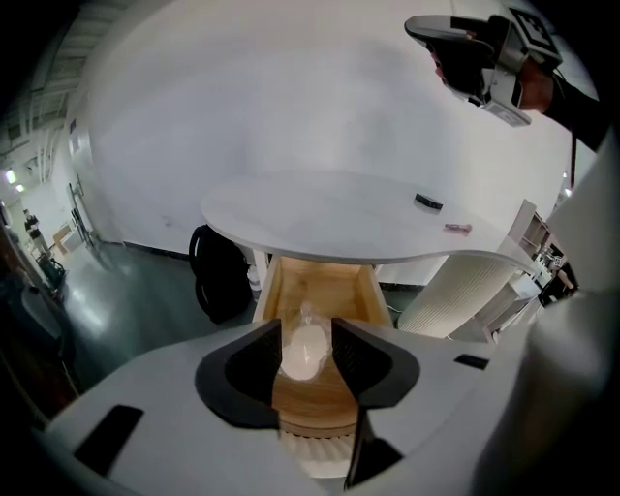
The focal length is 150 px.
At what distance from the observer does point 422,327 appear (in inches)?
20.89

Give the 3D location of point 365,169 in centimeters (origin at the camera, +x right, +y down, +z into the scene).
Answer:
(25.6, -35.2, 58.4)

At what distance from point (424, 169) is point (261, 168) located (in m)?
0.776

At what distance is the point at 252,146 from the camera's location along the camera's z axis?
1.858 feet

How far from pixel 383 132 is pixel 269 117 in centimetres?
48.0

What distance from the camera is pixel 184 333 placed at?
0.576 meters

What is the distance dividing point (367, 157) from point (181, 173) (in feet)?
3.272

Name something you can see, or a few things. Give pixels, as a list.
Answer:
- white ribbed pedestal [467,290]
- black bag [220,274]

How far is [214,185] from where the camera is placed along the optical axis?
685 millimetres

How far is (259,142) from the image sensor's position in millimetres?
556

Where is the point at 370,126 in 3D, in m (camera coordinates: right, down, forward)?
(0.256, -0.500, 0.474)

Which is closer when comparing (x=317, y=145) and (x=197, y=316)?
(x=317, y=145)

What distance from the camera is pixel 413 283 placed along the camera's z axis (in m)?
0.946

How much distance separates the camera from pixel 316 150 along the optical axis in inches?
22.19

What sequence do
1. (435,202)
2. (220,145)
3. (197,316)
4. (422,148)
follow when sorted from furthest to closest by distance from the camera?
1. (197,316)
2. (220,145)
3. (422,148)
4. (435,202)

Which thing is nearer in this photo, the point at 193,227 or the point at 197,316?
the point at 197,316

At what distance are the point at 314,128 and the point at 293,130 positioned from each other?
9.0 centimetres

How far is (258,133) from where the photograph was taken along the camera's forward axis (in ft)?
1.741
